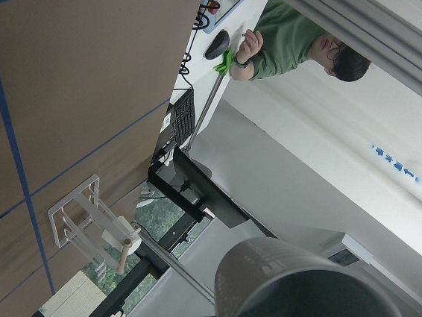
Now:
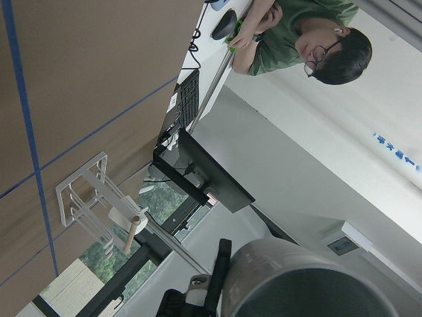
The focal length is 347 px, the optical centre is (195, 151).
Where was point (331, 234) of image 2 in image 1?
[331, 246]
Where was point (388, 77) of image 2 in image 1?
[385, 89]
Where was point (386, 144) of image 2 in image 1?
[385, 156]
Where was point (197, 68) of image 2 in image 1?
[190, 88]
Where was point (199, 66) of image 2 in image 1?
[191, 87]
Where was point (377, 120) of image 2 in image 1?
[376, 131]
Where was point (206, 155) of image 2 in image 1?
[200, 174]
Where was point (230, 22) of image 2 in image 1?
[222, 41]
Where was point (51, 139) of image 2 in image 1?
[41, 167]
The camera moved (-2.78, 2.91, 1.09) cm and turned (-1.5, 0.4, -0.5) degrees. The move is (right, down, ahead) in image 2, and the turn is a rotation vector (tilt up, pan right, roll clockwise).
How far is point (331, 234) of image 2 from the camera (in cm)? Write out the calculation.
In image 1: (331, 246)
Lens distortion: small
With the camera's turn undone = (331, 246) rotated by (1.5, -0.4, 0.5) degrees = (327, 237)
Disparity in x = 327 - 331 = -4 px, too small to triangulate
Depth: about 263.2 cm
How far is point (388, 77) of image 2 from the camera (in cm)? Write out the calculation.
In image 1: (385, 89)
Lens distortion: small
With the camera's turn undone = (385, 89) rotated by (1.5, -0.4, 0.5) degrees = (383, 81)
Disparity in x = 383 - 388 = -5 px, too small to triangulate
Depth: about 243.6 cm
